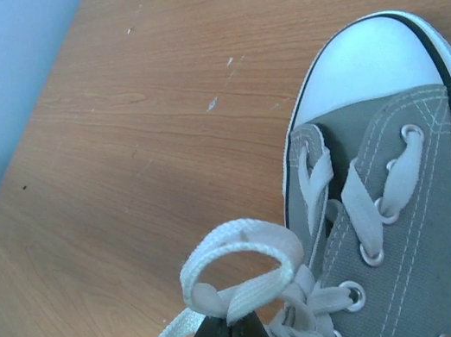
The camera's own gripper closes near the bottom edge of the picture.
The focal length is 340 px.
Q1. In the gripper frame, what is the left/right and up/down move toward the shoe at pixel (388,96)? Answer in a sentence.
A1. The alignment correction needed for the shoe at pixel (388,96) in the gripper's frame is 6.4 centimetres right and 5.2 centimetres up.

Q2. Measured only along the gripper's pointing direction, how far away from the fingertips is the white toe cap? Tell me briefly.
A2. Approximately 9.2 centimetres.

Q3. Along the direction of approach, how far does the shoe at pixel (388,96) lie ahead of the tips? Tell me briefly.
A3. The shoe at pixel (388,96): 7.5 centimetres.

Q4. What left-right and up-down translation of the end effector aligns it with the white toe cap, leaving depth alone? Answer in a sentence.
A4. I'd say 6.3 centimetres right and 6.6 centimetres up.

